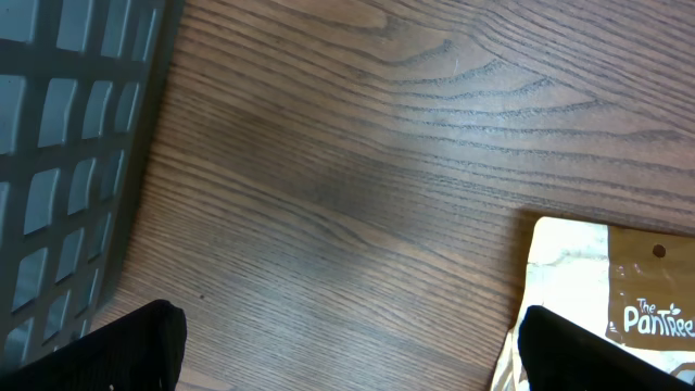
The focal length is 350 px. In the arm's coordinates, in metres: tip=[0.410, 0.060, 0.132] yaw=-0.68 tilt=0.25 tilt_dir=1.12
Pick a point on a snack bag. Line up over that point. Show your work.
Snack bag: at (611, 273)
Spot straight below the gripper: (360, 203)
Offset right in the picture ≈ 0.144 m
Offset up in the picture ≈ -0.030 m
Picture right, in the arm's axes = (cos(yaw), sin(yaw)) = (cos(-0.68), sin(-0.68)) = (0.778, -0.629)
Picture up, in the arm's axes = (-sin(yaw), cos(yaw)) = (0.629, 0.778)
Move = offset right × picture right + offset up × picture up = 0.144 × (0.778, -0.629) + (-0.030) × (0.629, 0.778) = (0.093, -0.114) m
New position = tip + move = (0.410, 0.060) + (0.093, -0.114) = (0.503, -0.054) m
Distance to move = √(0.093² + (-0.114)²) = 0.147 m
Lined up before moving (within 0.02 m)? 0.147 ≥ 0.02, so no
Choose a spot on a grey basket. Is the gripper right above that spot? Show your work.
Grey basket: at (85, 48)
Spot straight below the gripper: (360, 203)
Offset right in the picture ≈ -0.101 m
Offset up in the picture ≈ 0.079 m
Picture right, in the arm's axes = (cos(yaw), sin(yaw)) = (cos(-0.68), sin(-0.68)) = (0.778, -0.629)
Picture up, in the arm's axes = (-sin(yaw), cos(yaw)) = (0.629, 0.778)
Move = offset right × picture right + offset up × picture up = -0.101 × (0.778, -0.629) + 0.079 × (0.629, 0.778) = (-0.029, 0.125) m
New position = tip + move = (0.410, 0.060) + (-0.029, 0.125) = (0.381, 0.185) m
Distance to move = √((-0.029)² + 0.125²) = 0.128 m
Lined up (within 0.02 m)? 0.128 ≥ 0.02, so no
